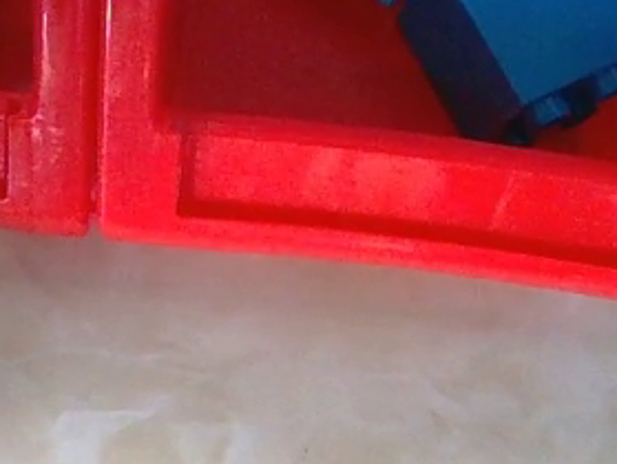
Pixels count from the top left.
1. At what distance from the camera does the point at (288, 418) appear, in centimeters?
The range from the camera to the point at (288, 418) is 19.2 centimeters.
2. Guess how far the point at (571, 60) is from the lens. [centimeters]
The estimated depth of the point at (571, 60) from the camera is 18.5 centimeters.
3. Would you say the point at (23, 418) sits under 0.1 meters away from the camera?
No.
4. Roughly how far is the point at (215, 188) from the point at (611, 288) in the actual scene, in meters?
The point at (215, 188) and the point at (611, 288) are 0.081 meters apart.
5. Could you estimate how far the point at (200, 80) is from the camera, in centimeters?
The camera sees the point at (200, 80) at a depth of 20.4 centimeters.
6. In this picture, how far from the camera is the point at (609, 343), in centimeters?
The camera is separated from the point at (609, 343) by 20.8 centimeters.
